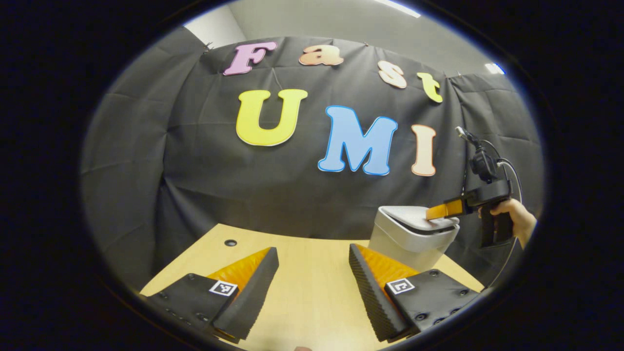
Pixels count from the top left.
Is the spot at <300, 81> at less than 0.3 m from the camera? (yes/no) no
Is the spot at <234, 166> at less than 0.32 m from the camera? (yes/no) no
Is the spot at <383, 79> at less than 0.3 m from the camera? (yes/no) no
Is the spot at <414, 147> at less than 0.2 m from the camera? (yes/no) no
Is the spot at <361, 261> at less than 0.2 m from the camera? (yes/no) yes
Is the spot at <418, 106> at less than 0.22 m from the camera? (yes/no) no
